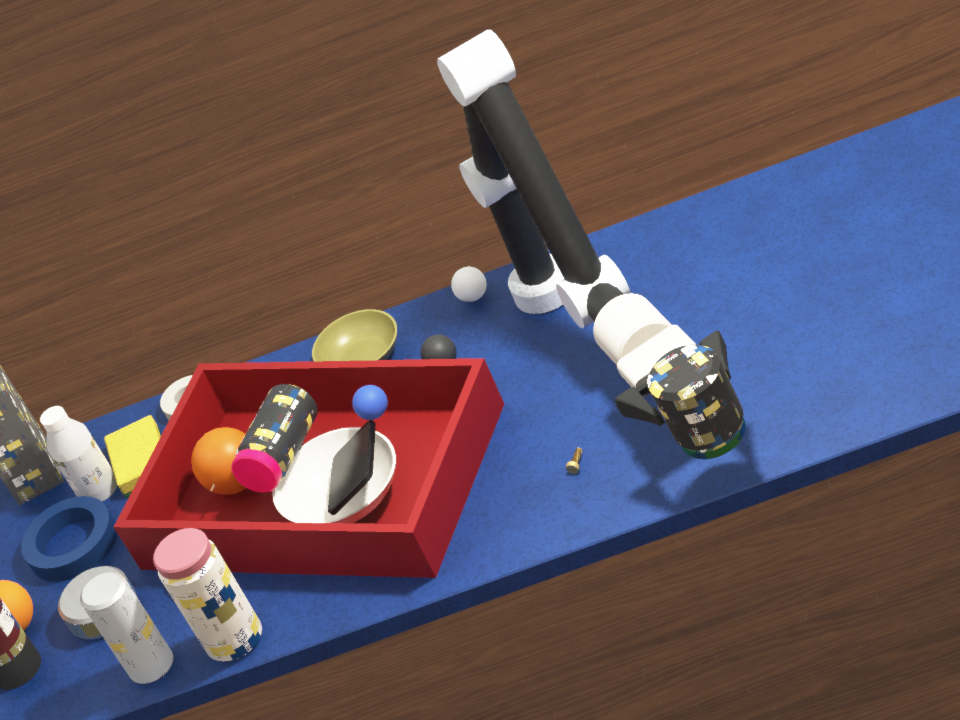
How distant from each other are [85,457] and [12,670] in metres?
0.286

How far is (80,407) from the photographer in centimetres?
416.7

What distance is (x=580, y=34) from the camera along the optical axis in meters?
4.511

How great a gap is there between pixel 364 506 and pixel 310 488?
0.120 m

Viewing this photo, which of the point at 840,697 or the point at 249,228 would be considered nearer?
the point at 840,697

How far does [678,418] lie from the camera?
233.7 cm

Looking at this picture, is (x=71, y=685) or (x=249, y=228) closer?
(x=71, y=685)

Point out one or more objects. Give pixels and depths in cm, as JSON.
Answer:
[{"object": "jar", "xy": [697, 401], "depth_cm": 231.7}, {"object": "bowl", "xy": [357, 337], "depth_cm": 281.5}]

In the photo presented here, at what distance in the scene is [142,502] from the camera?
2.633 metres

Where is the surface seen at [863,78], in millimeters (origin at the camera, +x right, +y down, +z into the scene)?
(687, -504, 4119)

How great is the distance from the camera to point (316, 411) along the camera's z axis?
2.651 meters

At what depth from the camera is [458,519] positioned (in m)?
2.536

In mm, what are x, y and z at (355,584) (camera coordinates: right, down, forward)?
(-136, 246, 2517)

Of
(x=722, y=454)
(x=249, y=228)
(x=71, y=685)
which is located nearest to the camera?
(x=722, y=454)

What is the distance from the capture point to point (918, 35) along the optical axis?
415.8 cm

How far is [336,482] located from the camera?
256.1 centimetres

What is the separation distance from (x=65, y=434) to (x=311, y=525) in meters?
0.376

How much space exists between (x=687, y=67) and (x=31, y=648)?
2.143 meters
